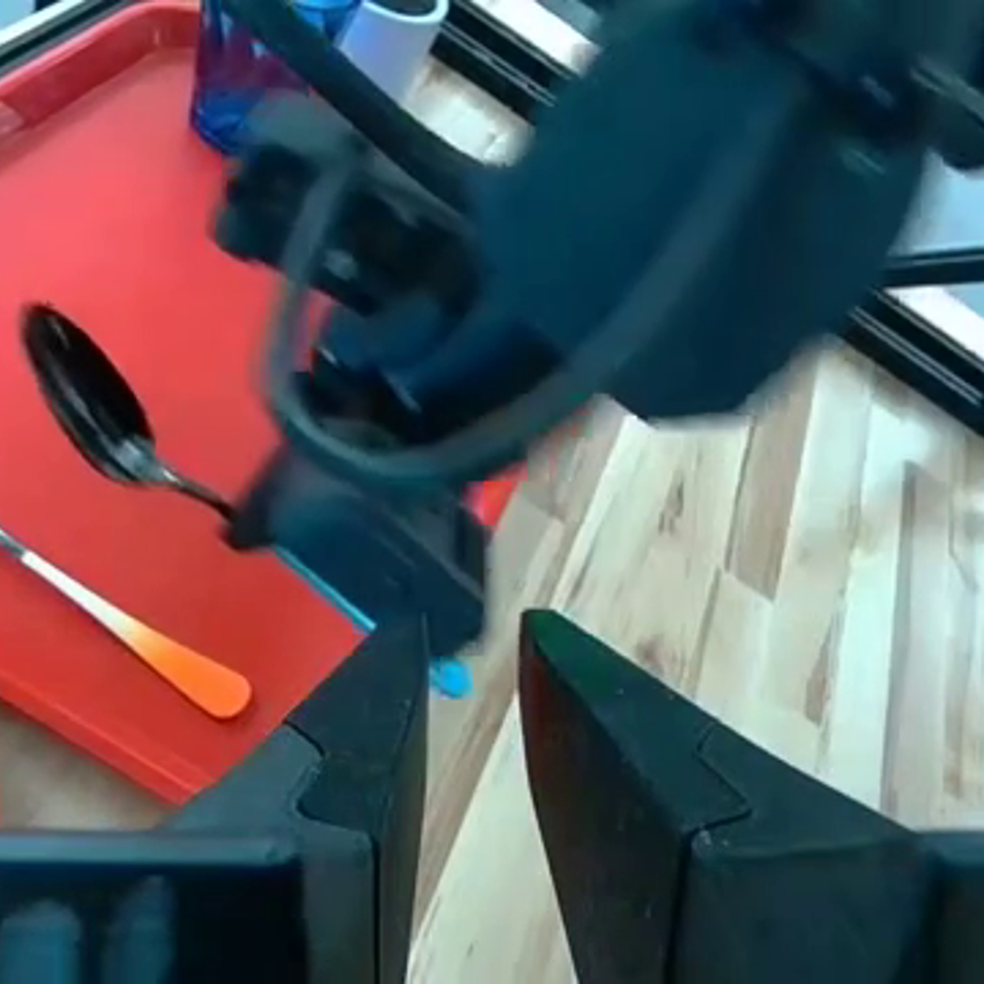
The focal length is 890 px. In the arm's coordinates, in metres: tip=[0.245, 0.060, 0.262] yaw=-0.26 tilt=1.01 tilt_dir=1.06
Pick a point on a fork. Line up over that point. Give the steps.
Fork: pixel (15, 548)
Where the gripper would land: (156, 957)
Error right in the image ≈ -0.083 m
Error up in the image ≈ 0.149 m
Image right, in the arm's axes = (cos(yaw), sin(yaw)) = (cos(-0.26), sin(-0.26)) = (0.966, -0.257)
Image up, in the arm's axes = (-sin(yaw), cos(yaw)) = (0.257, 0.966)
Move = error right * image right + error up * image up = -0.083 * (0.966, -0.257) + 0.149 * (0.257, 0.966) = (-0.042, 0.165) m
Target = tip + move = (0.245, 0.060) + (-0.042, 0.165) = (0.203, 0.225) m
Distance to move = sqrt((-0.042)^2 + 0.165^2) = 0.170 m
Lined up to begin with (within 0.02 m)? 0.170 >= 0.02, so no
